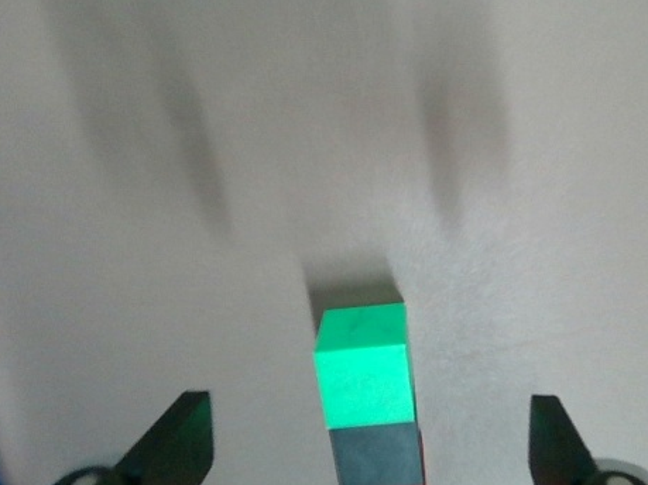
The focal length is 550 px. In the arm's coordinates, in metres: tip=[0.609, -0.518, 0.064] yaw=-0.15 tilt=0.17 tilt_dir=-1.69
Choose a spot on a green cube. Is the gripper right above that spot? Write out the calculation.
Green cube: pixel (360, 350)
Going straight down, the gripper lands at: (376, 379)
Error right in the picture ≈ -0.005 m
Error up in the picture ≈ 0.011 m
Picture right, in the arm's axes = (cos(yaw), sin(yaw)) = (cos(-0.15), sin(-0.15)) = (0.989, -0.149)
Picture up, in the arm's axes = (-sin(yaw), cos(yaw)) = (0.149, 0.989)
Move = error right · picture right + error up · picture up = -0.005 · (0.989, -0.149) + 0.011 · (0.149, 0.989) = (-0.003, 0.012) m
Target = tip + move = (0.609, -0.518) + (-0.003, 0.012) = (0.606, -0.506) m
Distance to move = √((-0.003)² + 0.012²) = 0.012 m
Lined up (within 0.02 m)? 0.012 < 0.02, so yes
